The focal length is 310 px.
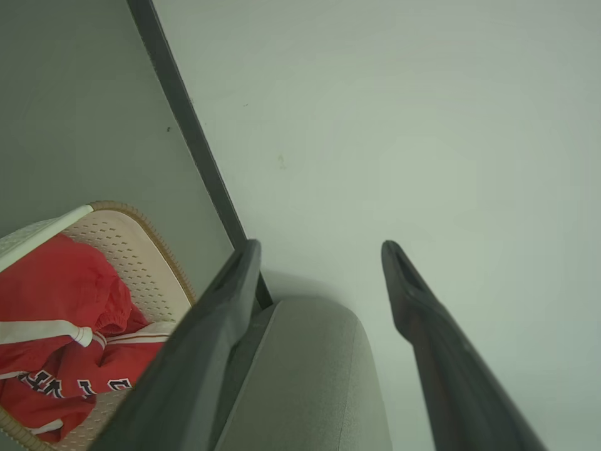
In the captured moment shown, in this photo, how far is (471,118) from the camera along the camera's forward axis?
1.738 ft

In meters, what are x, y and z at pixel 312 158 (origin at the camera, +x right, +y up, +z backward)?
(0.026, 0.140, -0.643)

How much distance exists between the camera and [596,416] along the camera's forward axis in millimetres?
835

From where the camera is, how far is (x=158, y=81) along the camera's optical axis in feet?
2.06

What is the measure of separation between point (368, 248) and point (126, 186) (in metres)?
0.52

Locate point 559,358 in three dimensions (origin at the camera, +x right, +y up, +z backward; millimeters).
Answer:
(701, -360, -740)

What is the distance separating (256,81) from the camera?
0.59 meters

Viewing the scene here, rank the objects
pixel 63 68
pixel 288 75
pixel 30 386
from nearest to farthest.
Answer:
pixel 30 386
pixel 63 68
pixel 288 75

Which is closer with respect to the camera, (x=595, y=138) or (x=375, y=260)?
(x=595, y=138)

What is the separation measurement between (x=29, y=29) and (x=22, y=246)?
0.36 m

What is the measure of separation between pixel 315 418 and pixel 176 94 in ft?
2.27

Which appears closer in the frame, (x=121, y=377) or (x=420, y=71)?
(x=121, y=377)

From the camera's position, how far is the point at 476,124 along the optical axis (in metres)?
0.53

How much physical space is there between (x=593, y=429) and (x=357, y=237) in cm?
107.8

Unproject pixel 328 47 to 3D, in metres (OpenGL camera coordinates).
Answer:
(0.050, 0.308, -0.530)

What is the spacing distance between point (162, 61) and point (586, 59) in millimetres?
732

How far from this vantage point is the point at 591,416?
83.8 centimetres

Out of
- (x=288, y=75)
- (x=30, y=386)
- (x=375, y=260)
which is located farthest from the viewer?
(x=375, y=260)

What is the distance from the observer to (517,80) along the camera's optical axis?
48.1cm

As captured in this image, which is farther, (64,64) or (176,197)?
(176,197)

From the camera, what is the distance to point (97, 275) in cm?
39.8

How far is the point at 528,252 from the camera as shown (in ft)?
2.04

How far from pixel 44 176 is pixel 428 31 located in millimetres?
615
